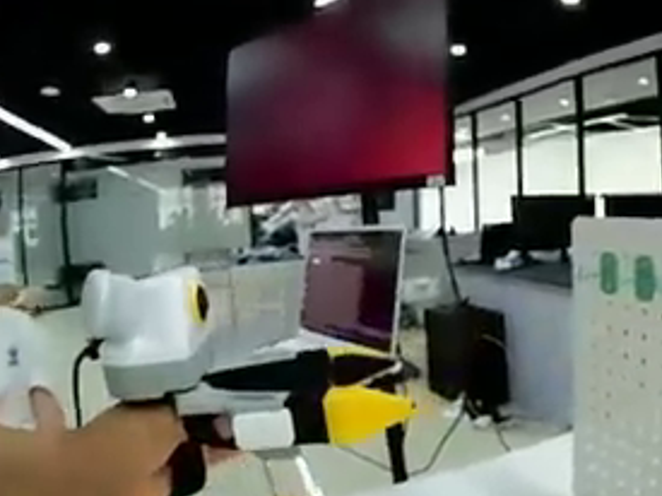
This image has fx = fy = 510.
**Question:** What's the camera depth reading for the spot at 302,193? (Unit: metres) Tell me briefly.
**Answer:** 0.92 m or so.

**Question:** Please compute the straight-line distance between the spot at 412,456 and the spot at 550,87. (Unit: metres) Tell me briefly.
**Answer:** ~3.99 m

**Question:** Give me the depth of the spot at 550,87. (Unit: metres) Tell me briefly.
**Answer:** It's 4.66 m away.

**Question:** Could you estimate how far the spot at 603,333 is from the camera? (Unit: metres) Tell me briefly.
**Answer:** It's about 0.47 m away.

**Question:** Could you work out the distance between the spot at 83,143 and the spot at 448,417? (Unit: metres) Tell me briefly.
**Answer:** About 6.30 m, straight-line.

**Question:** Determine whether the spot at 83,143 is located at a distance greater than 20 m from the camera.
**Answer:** No

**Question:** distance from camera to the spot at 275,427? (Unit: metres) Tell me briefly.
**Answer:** Estimated at 0.26 m.

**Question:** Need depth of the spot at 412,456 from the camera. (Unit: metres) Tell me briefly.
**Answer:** The depth is 2.30 m.

